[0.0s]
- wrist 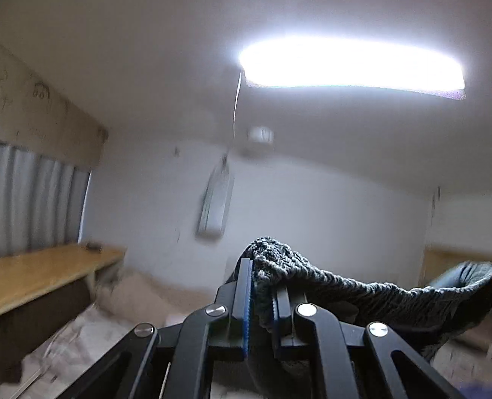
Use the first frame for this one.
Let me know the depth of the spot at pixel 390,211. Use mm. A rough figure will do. That's 1286 millimeters.
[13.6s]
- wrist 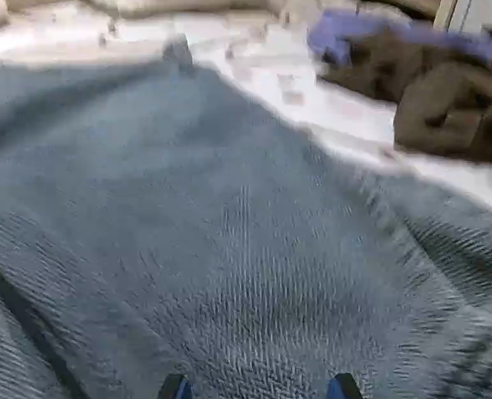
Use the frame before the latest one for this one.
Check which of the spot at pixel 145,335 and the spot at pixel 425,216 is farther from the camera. The spot at pixel 425,216 is the farther one.
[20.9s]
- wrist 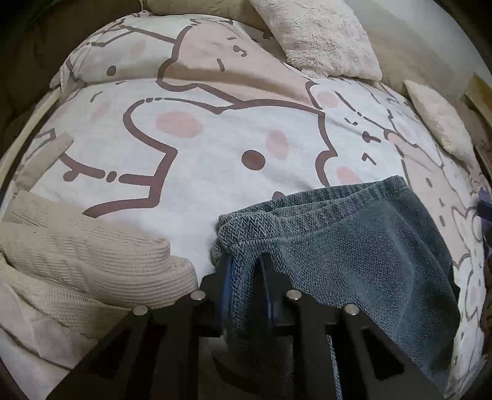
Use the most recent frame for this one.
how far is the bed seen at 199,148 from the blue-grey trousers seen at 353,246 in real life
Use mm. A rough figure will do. I get 180 millimeters.
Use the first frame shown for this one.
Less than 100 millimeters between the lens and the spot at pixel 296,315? Yep
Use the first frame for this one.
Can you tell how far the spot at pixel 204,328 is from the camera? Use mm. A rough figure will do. Roughly 68 millimeters.
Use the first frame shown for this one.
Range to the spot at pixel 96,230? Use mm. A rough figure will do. I'd estimate 1092 millimeters.
